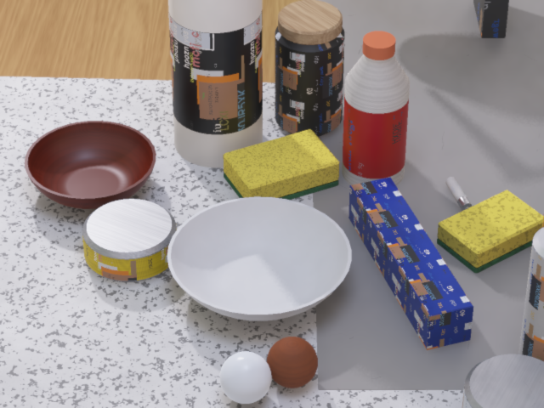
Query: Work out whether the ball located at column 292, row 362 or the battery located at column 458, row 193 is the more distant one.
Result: The battery, it's more distant.
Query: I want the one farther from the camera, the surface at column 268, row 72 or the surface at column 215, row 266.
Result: Probably the surface at column 268, row 72.
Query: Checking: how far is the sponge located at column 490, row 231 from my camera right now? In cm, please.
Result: Roughly 154 cm from the viewpoint.
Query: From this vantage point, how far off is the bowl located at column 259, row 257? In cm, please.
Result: The depth is 154 cm.
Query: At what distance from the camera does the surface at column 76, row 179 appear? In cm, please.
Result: Approximately 164 cm.
